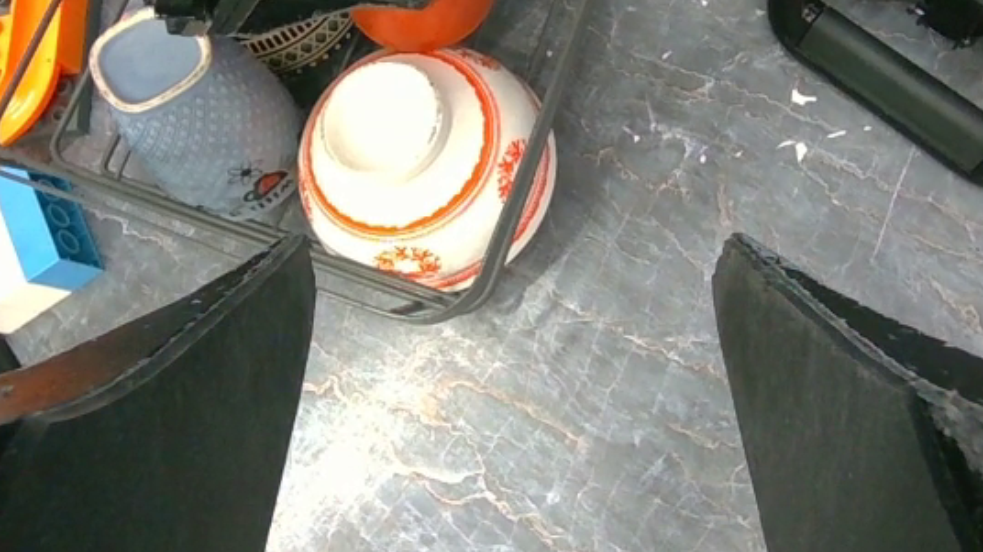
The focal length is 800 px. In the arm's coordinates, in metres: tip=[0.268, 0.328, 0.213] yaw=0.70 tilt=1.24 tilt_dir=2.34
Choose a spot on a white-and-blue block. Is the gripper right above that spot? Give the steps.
White-and-blue block: pixel (10, 241)
Where the gripper would land: (604, 358)
Offset right in the picture ≈ -0.278 m
Offset up in the picture ≈ 0.055 m
Picture right, in the arm's axes = (cos(yaw), sin(yaw)) = (cos(0.70), sin(0.70)) = (0.765, 0.644)
Picture up, in the arm's axes = (-sin(yaw), cos(yaw)) = (-0.644, 0.765)
Move = offset right * picture right + offset up * picture up = -0.278 * (0.765, 0.644) + 0.055 * (-0.644, 0.765) = (-0.248, -0.137) m
Goal = tip + move = (0.268, 0.328) + (-0.248, -0.137) = (0.020, 0.191) m
Length of the move = sqrt((-0.248)^2 + (-0.137)^2) = 0.283 m
Lined up (within 0.02 m)? 0.283 >= 0.02, so no
